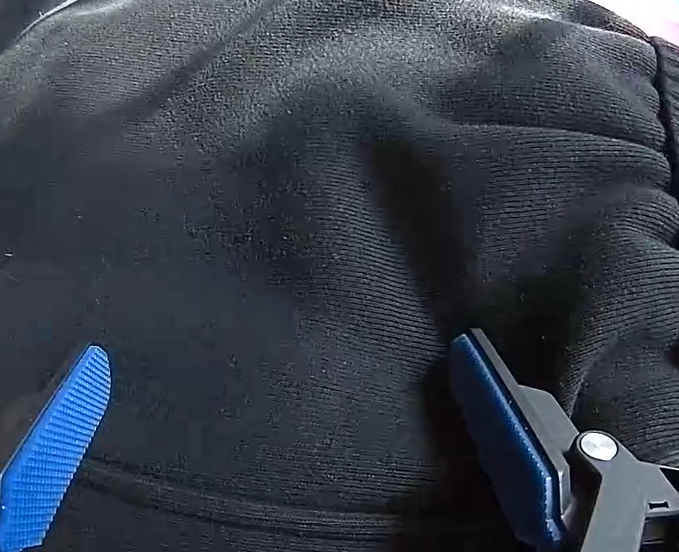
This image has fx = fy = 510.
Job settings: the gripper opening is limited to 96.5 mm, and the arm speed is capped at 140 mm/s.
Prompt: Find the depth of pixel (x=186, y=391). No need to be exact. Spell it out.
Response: one hundred eleven millimetres

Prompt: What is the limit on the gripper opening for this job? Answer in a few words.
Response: 96.5 mm

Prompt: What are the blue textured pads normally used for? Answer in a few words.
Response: Gripping things without slipping

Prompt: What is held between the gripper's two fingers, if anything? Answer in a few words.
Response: Nothing, the fingers are apart

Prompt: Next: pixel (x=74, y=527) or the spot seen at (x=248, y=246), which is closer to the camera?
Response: pixel (x=74, y=527)

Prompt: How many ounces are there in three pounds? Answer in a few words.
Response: 48 ounces

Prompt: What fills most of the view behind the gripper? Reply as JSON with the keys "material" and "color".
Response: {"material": "fabric", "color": "black"}

